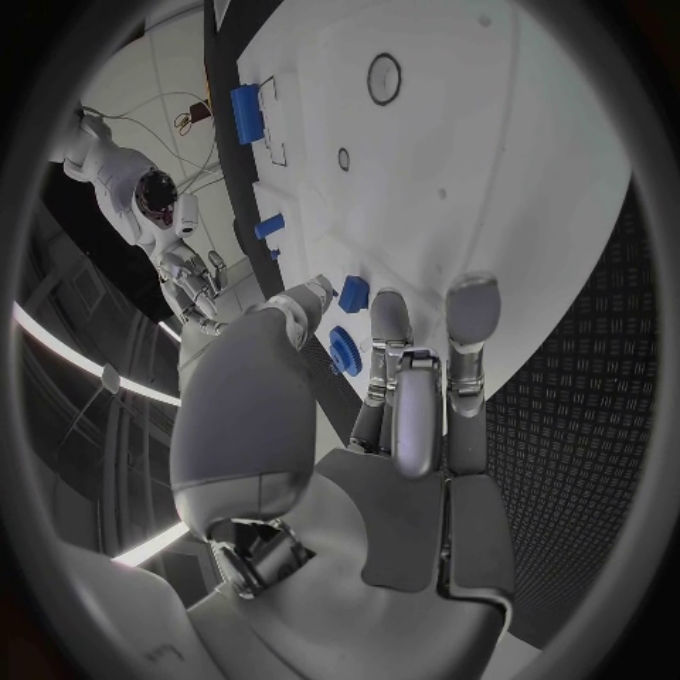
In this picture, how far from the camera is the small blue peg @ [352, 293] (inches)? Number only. 5.8
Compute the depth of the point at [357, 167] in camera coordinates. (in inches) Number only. 4.7
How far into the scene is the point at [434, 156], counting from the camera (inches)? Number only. 3.0
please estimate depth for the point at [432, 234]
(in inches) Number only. 3.9
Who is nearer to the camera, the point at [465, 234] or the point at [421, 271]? point at [465, 234]
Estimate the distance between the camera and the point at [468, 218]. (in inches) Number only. 3.1
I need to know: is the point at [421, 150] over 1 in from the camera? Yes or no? yes
